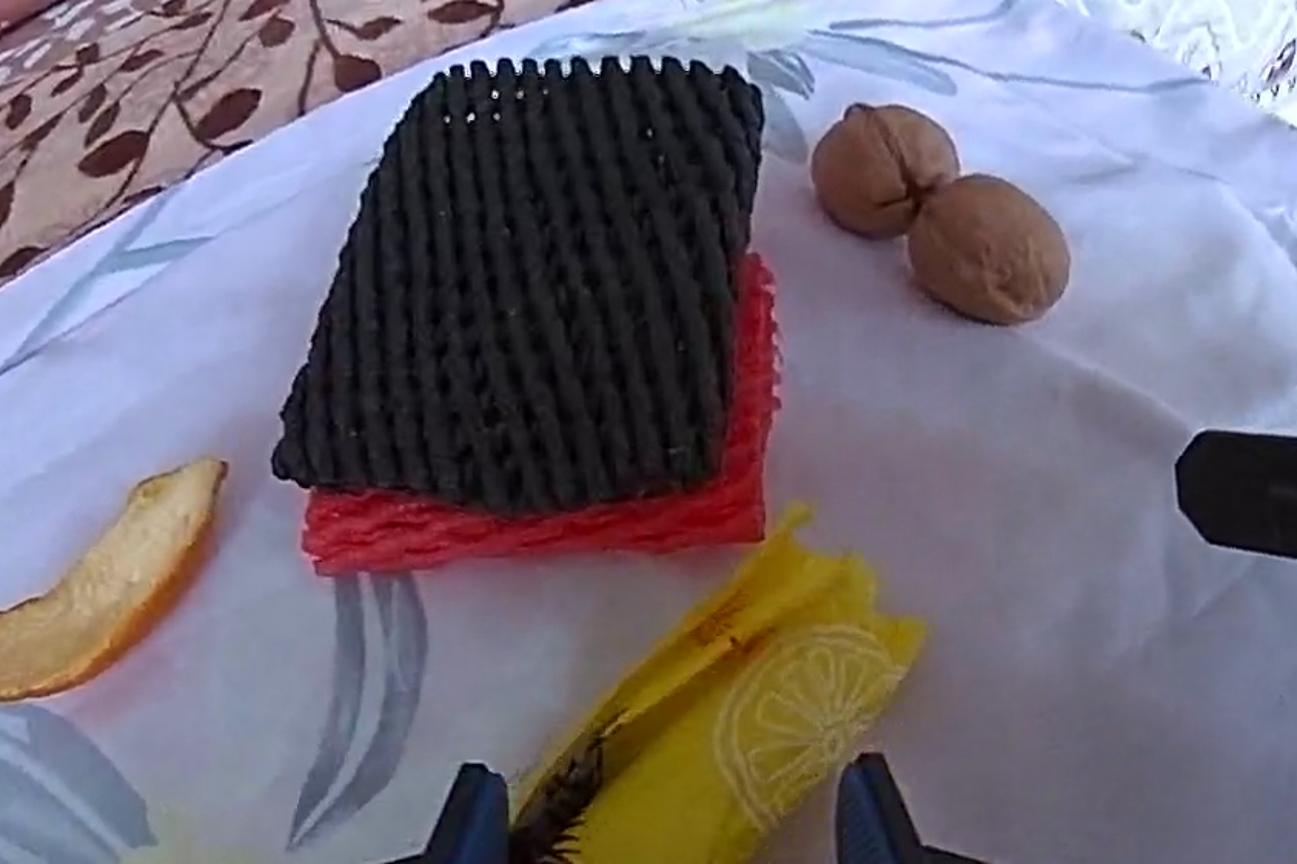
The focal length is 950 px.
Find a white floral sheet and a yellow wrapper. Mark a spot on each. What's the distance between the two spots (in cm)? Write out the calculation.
White floral sheet: pixel (1193, 747), depth ~ 14.3 cm
Yellow wrapper: pixel (774, 678), depth ~ 13.5 cm
Difference across the image ~ 7.7 cm
Depth difference = 14.3 - 13.5 = 0.8 cm
Straight-line distance = sqrt(difference across the image**2 + depth difference**2) = sqrt(7.7**2 + 0.8**2) = 7.7 cm
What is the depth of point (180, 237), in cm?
23.2
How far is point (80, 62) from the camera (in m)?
0.30
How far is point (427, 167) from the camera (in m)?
0.17
